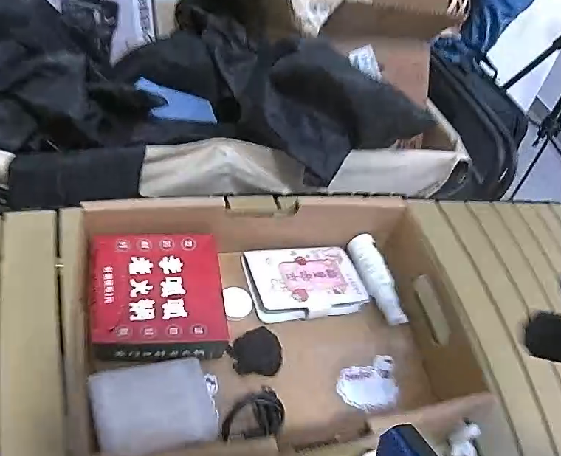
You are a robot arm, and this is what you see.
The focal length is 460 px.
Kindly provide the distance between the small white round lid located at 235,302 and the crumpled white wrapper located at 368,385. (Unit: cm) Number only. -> 13.8
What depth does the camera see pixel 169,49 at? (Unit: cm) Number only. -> 65.4
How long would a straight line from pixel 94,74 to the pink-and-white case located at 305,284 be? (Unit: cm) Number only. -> 36.1
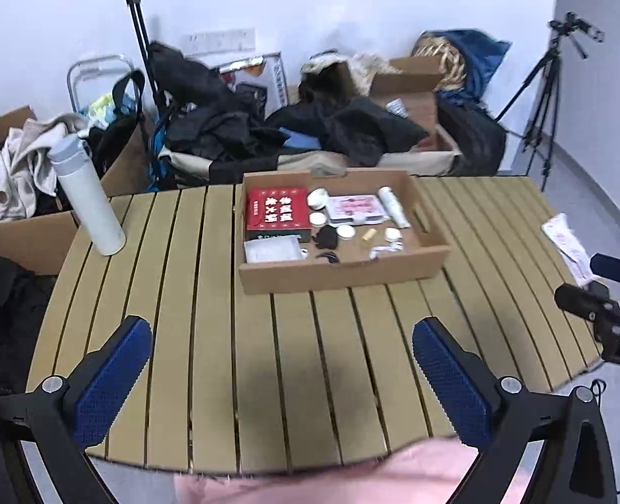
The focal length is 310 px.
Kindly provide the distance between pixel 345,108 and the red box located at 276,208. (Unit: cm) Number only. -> 27.8
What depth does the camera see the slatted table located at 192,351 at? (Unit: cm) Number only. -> 38.8
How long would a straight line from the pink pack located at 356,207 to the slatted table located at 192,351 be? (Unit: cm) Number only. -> 36.4
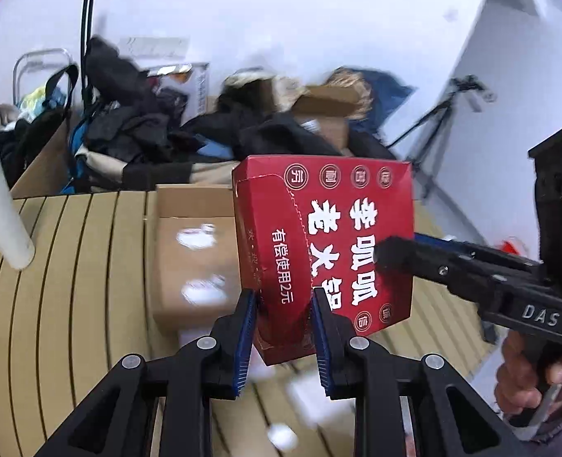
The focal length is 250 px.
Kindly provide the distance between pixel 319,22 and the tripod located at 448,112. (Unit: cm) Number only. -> 70.4
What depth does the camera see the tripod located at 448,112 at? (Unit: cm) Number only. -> 90.2
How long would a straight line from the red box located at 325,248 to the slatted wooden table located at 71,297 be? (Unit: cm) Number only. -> 35.0
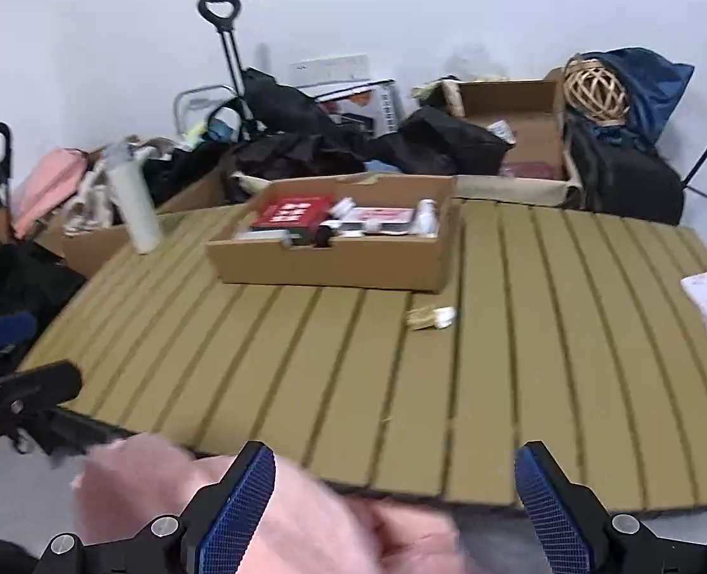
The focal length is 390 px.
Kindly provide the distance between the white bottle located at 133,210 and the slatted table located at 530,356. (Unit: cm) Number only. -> 69.2
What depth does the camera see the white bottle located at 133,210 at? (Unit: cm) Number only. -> 64.6
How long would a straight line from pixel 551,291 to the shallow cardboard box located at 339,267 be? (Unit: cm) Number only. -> 26.3
